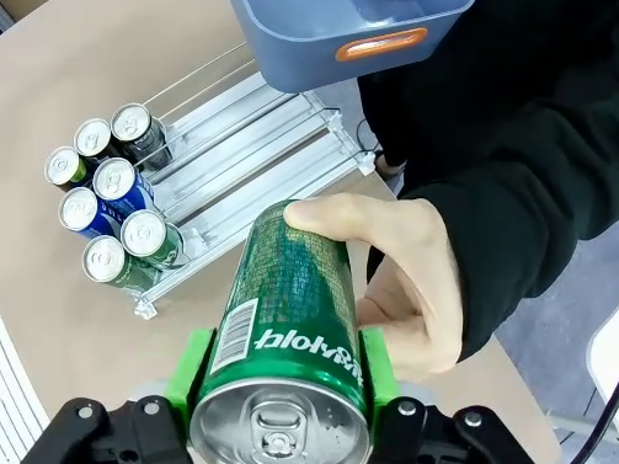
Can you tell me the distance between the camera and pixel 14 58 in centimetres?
67.1

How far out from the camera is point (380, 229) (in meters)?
0.204

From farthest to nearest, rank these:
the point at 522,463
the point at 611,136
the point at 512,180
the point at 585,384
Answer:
the point at 585,384
the point at 611,136
the point at 512,180
the point at 522,463

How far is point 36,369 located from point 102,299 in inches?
6.23

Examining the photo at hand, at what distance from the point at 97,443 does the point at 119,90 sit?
2.226ft

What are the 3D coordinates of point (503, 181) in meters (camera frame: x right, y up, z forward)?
(0.123, 0.032, 0.261)

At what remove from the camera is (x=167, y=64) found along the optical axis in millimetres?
661

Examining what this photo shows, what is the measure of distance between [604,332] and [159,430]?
69.6 cm

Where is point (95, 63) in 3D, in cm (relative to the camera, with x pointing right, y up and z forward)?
(-36.6, 29.4, 66.4)

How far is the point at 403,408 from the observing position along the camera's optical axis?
10.3 centimetres

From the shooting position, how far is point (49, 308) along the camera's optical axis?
56.6 cm

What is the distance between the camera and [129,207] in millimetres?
492

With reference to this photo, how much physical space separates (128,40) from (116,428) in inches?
29.28

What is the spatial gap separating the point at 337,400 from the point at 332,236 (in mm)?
97

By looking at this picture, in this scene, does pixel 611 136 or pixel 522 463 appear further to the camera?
pixel 611 136

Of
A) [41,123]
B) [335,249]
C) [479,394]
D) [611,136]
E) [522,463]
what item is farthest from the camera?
[41,123]

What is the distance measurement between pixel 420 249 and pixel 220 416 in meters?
0.142

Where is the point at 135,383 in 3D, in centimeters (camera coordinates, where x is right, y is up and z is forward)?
(-23.3, -20.7, 54.5)

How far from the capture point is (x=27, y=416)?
644 mm

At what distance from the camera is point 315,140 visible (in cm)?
62.1

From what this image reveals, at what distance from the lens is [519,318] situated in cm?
147.4

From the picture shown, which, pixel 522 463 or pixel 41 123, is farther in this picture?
pixel 41 123
